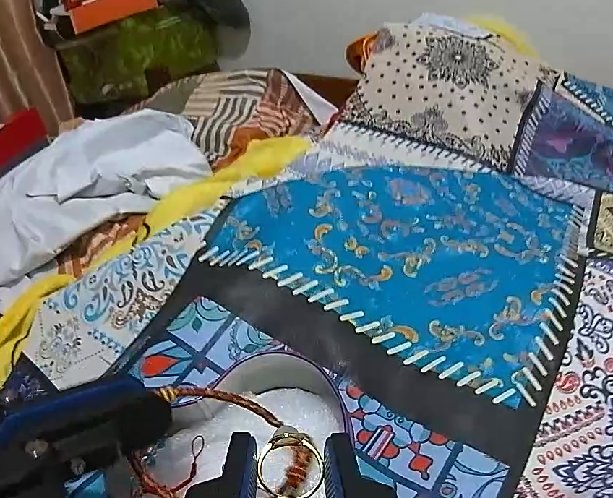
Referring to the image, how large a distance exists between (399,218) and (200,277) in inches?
5.26

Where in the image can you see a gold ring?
(290, 497)

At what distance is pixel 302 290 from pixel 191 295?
0.216 feet

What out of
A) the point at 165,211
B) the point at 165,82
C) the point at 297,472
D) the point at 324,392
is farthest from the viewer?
the point at 165,82

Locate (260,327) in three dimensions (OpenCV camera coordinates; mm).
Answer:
(-24, 40, 229)

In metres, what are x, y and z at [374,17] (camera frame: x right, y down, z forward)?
(0.226, -0.778, 1.334)

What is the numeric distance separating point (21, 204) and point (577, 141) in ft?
2.681

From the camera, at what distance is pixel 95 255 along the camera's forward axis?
0.561 metres

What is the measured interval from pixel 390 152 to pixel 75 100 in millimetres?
1474

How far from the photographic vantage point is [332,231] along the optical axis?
0.888 ft

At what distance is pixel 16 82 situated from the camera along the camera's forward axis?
52.46 inches

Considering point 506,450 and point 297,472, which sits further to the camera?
point 506,450

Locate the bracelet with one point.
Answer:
(225, 397)

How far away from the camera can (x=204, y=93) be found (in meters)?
1.003

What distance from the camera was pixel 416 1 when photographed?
4.045 feet

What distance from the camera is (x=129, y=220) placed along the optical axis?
0.592 meters

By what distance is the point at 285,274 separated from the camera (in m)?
0.248

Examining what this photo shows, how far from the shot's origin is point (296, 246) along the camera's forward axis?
0.856 feet

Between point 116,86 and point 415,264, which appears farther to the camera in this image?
point 116,86
